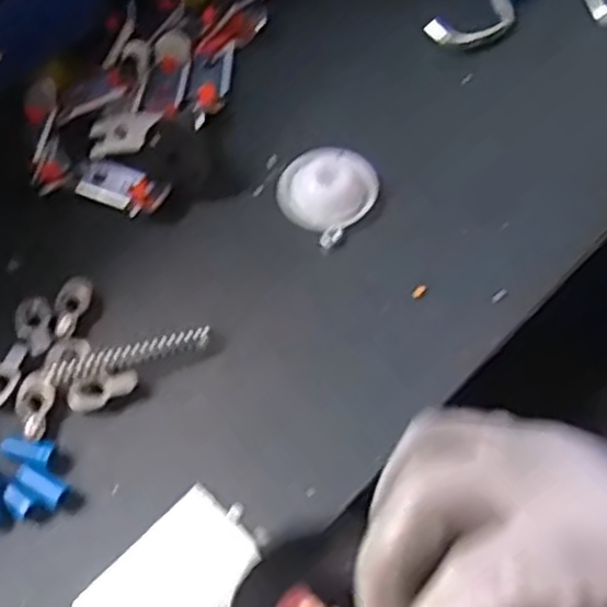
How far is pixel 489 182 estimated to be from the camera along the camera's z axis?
1.470 ft

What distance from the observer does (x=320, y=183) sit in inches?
16.73

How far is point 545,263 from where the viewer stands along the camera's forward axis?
1.383 feet

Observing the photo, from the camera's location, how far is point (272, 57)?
48.8cm

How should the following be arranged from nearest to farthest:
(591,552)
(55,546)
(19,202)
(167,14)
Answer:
(591,552)
(55,546)
(19,202)
(167,14)

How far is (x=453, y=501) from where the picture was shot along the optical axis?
22.7 centimetres

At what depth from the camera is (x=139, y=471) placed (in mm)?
364

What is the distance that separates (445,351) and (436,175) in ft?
0.354

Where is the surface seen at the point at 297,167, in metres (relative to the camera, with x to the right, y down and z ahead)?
(-0.004, -0.075, 0.436)

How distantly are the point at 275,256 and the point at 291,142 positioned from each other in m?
0.077

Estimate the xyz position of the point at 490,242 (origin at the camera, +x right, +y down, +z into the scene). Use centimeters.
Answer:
(9.5, -3.2, 42.9)

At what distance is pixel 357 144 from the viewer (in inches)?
17.93

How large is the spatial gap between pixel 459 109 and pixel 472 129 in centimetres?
1.7

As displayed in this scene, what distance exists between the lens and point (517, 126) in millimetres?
461

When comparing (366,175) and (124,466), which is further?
(366,175)

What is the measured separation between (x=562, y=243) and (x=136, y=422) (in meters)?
0.235

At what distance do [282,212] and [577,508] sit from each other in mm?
250

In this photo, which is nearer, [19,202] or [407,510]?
[407,510]

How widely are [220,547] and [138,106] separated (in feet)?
0.840

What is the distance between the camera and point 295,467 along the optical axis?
0.363m

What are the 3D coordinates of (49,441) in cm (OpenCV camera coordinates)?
(-12.0, 6.5, 36.4)

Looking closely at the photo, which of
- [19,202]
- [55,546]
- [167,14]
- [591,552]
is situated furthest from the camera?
[167,14]
